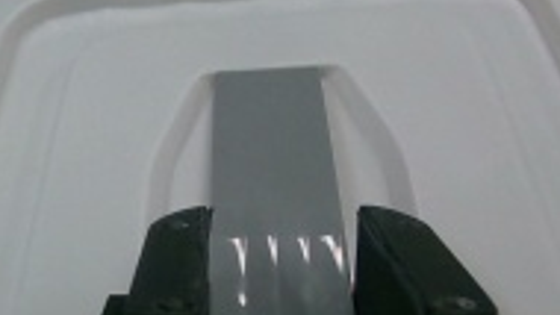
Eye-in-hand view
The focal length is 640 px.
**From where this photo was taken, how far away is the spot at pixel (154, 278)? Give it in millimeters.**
78 mm

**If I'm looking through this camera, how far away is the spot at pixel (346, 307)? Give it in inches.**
3.8 in

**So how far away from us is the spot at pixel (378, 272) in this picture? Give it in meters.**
0.088 m

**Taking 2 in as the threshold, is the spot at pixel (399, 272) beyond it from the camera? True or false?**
true

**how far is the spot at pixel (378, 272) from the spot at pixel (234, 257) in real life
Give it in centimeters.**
2.4 cm

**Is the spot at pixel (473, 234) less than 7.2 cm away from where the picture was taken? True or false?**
false

